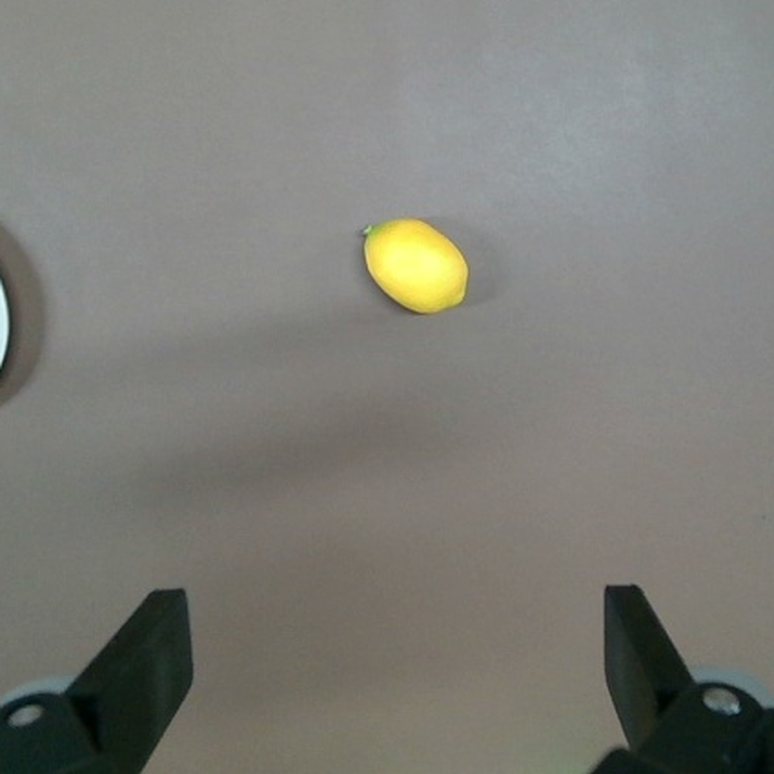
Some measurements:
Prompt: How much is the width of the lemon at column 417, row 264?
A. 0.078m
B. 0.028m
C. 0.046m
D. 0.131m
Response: A.

